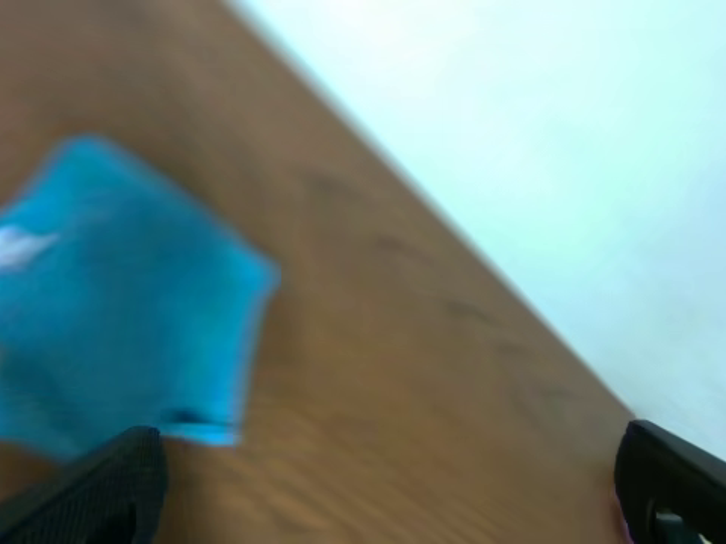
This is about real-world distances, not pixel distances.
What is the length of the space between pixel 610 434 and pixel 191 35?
77.4 cm

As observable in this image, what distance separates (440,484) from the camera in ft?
1.472

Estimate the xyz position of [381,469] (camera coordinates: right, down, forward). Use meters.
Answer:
(0.016, 0.163, 0.404)

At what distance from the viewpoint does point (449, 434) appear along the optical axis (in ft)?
1.570

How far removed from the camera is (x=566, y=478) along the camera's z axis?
24.20 inches

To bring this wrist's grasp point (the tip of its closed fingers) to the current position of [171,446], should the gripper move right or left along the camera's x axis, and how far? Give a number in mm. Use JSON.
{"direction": "left", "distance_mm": 117}

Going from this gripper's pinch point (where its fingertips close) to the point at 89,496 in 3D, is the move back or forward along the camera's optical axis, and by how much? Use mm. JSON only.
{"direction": "back", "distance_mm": 21}

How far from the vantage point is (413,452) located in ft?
1.430

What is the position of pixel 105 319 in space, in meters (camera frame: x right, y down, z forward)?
(-0.150, 0.028, 0.291)

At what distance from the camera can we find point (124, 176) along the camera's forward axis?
32.6 centimetres

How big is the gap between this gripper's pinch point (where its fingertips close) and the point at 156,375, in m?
0.245

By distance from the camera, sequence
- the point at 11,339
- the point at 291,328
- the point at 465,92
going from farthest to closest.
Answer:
the point at 465,92, the point at 291,328, the point at 11,339

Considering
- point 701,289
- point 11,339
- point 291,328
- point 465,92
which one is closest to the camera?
point 11,339

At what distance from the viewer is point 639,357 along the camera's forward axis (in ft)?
2.442

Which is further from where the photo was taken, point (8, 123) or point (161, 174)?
point (161, 174)

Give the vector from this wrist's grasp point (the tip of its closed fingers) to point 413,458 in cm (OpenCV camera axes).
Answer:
(4.2, 13.2, 33.8)

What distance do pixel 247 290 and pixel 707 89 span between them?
17.39 inches

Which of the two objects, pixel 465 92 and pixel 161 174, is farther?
pixel 465 92

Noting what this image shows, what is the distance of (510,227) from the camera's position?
590 mm

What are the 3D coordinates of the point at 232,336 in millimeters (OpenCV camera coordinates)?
(-91, 45, 346)

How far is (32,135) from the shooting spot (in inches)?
11.59

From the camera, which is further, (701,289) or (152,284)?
(701,289)

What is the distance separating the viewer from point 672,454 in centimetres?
7.6

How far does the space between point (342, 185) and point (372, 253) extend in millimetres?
72

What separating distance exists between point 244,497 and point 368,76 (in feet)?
1.249

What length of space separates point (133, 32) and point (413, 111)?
25.7 cm

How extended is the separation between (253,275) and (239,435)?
0.115 metres
